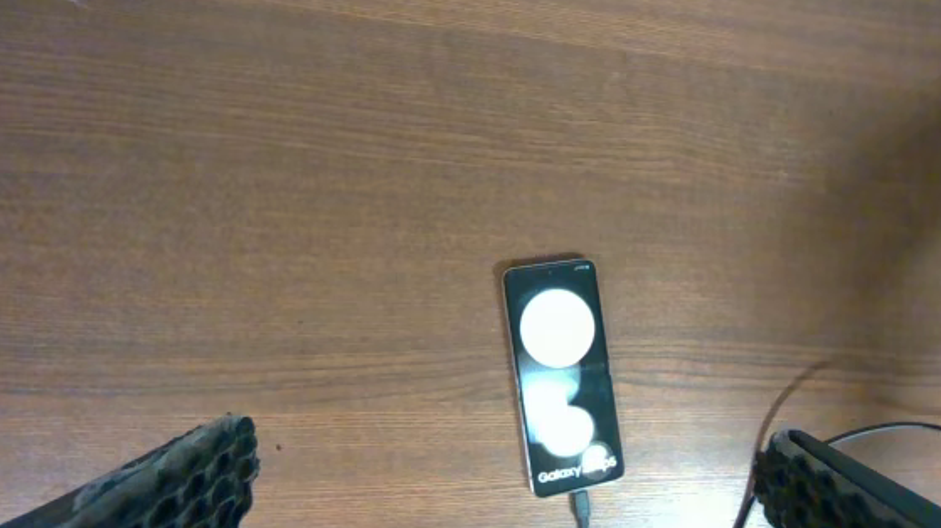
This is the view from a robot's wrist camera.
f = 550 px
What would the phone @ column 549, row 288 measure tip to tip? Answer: 16.6 centimetres.
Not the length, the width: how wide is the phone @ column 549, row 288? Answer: Best guess: 7.0 centimetres.
